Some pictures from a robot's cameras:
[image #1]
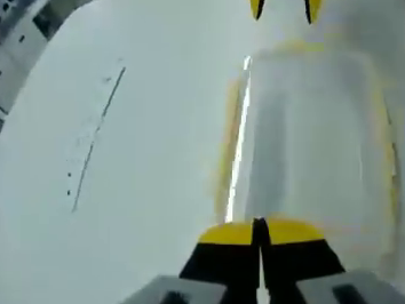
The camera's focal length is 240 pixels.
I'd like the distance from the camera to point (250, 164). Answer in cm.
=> 27.0
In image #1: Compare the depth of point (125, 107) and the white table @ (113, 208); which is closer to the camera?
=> white table @ (113, 208)
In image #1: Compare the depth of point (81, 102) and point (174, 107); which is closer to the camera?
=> point (174, 107)
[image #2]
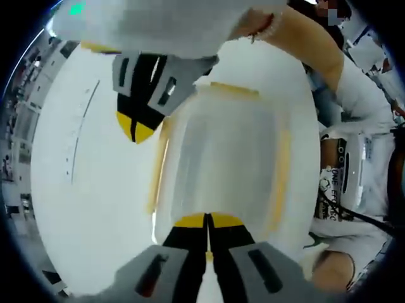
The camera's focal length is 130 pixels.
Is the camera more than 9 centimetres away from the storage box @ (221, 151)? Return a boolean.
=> true
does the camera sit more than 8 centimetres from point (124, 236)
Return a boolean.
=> true
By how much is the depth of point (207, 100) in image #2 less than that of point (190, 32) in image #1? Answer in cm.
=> 19.2
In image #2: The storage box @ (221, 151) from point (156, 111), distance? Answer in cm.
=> 12.7
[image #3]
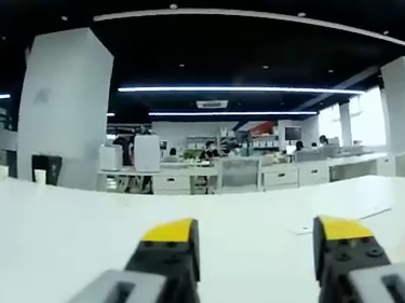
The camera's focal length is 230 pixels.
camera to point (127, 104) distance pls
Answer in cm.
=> 557.1
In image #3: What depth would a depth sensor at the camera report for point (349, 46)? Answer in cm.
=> 302.0
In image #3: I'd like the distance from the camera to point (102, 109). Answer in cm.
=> 331.0
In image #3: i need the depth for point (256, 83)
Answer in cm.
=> 465.7
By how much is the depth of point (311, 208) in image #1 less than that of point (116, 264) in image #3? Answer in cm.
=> 12.0
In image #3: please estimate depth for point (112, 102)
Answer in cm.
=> 546.1
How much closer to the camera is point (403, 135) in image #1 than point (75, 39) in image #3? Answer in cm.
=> 234.2
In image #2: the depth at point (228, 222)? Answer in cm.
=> 8.3
